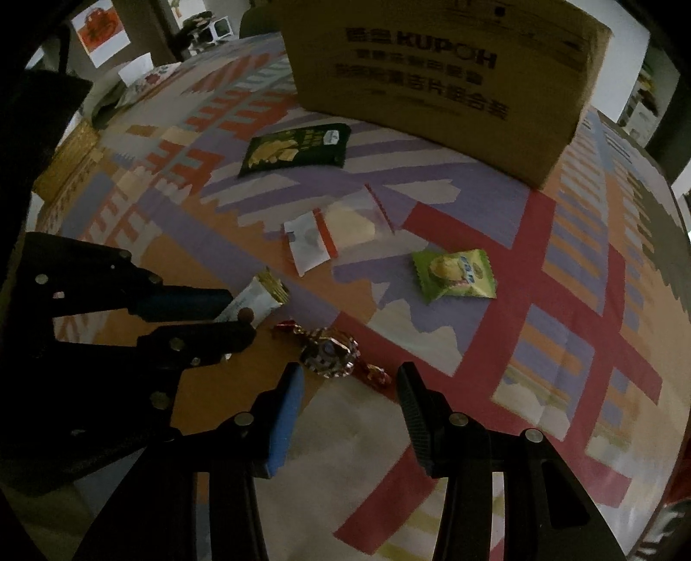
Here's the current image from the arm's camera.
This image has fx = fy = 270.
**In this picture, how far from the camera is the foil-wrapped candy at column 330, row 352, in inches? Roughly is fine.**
Maybe 4in.

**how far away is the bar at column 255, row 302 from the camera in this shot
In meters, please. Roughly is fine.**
The camera is 0.13m from the bar at column 255, row 302.

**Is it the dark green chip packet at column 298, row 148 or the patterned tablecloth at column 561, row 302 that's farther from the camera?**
the dark green chip packet

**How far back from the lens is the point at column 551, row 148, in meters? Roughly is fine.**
Around 0.12m.

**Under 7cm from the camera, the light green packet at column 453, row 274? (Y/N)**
N.

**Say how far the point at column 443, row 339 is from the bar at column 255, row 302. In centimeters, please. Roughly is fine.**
The distance is about 10cm.

